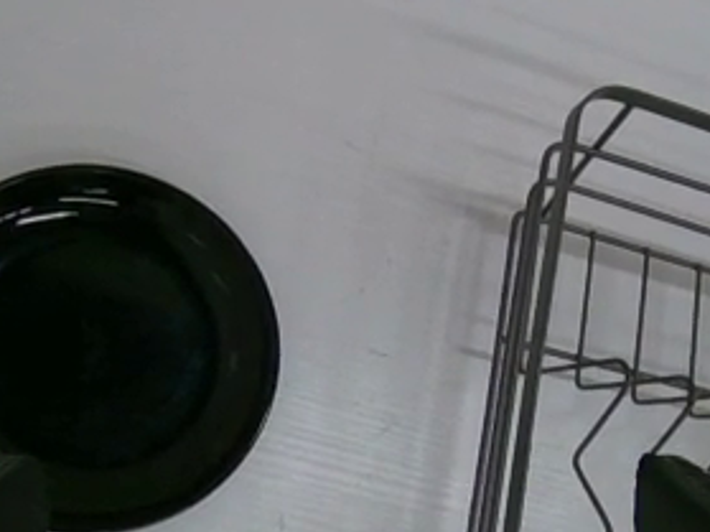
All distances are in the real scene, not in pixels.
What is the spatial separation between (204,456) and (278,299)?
0.262 ft

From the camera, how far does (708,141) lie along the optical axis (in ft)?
1.767

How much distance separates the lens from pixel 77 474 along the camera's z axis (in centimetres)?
38.9

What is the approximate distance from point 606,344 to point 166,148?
0.753 ft

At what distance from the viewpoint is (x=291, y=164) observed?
46.2 cm

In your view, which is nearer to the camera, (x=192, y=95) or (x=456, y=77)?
(x=192, y=95)

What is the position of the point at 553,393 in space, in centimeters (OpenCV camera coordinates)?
(9.5, 6.1, 47.2)

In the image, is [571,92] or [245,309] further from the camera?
[571,92]

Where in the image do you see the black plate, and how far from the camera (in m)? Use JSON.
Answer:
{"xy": [87, 347], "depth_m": 0.406}

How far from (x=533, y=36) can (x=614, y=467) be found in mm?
221

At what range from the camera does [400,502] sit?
43.5 centimetres

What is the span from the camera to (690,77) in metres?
0.547

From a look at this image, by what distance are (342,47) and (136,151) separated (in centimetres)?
11.3

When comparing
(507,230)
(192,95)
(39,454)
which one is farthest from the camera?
(507,230)

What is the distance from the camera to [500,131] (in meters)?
0.501

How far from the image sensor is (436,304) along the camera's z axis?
46.5 cm

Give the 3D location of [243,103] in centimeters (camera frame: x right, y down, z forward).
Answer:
(-5.1, -7.3, 46.3)

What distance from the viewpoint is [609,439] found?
1.559 feet
